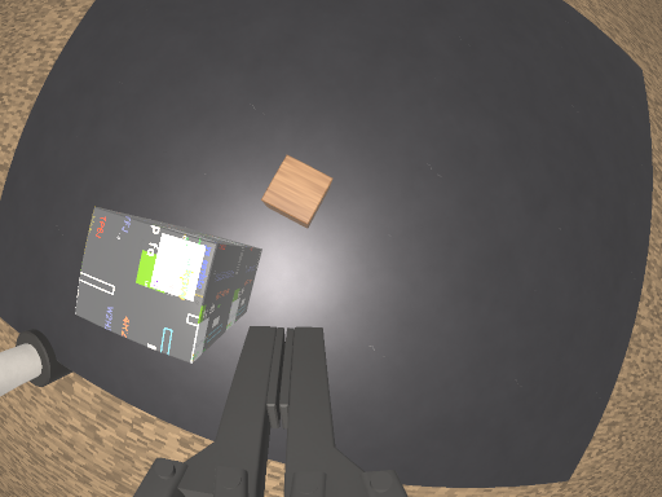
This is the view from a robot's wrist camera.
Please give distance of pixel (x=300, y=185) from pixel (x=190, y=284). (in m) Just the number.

0.168

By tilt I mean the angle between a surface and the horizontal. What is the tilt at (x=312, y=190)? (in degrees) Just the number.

0

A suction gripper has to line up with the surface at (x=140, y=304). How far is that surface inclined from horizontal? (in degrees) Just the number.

0

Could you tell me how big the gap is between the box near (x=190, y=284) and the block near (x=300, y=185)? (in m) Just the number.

0.045

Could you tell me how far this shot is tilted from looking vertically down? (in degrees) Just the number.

4

